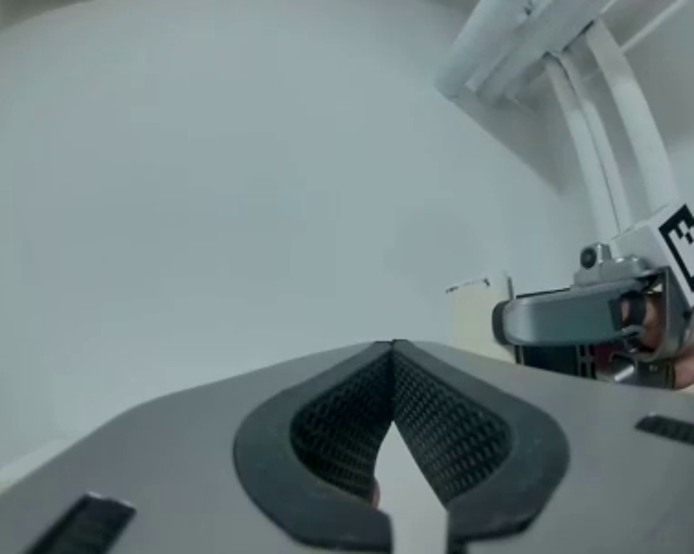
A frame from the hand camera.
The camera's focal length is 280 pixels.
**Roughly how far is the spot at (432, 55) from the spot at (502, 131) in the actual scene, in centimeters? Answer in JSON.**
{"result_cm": 48.1}

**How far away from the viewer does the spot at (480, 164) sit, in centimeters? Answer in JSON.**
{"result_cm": 93.9}

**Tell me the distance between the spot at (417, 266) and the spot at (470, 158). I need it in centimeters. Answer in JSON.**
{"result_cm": 49.6}

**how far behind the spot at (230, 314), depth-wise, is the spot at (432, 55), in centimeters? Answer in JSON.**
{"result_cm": 14.8}

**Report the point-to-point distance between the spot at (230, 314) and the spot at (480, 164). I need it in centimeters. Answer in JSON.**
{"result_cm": 102.5}

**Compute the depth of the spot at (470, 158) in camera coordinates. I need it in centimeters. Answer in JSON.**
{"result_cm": 93.3}

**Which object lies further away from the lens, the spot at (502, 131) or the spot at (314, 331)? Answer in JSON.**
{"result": "spot at (502, 131)"}

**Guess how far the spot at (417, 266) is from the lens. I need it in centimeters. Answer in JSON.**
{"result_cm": 87.7}

